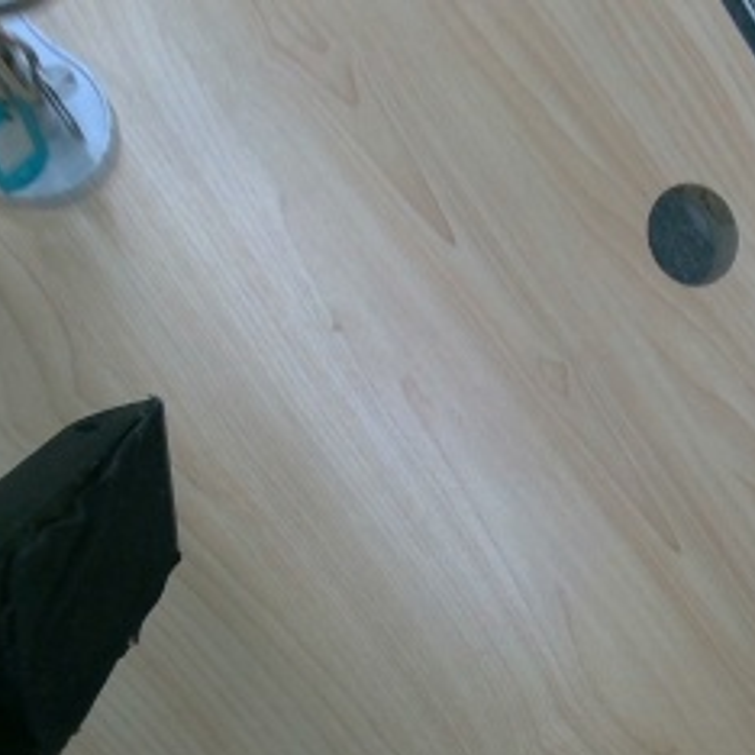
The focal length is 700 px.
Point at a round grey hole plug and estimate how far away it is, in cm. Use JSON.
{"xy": [695, 233], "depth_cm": 33.9}
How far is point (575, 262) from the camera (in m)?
0.320
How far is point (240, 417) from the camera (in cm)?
28.0
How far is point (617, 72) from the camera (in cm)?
32.8
